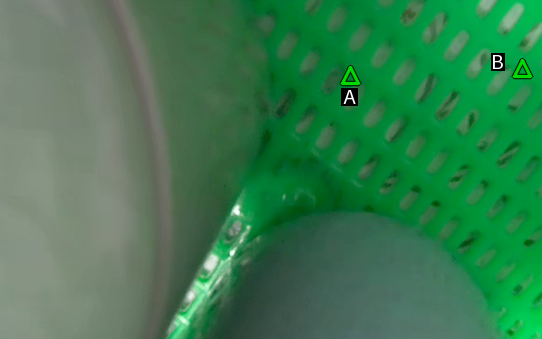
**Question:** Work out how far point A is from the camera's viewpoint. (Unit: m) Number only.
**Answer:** 0.115

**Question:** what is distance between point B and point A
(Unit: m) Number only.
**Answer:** 0.043

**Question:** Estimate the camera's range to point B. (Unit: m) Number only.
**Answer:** 0.109

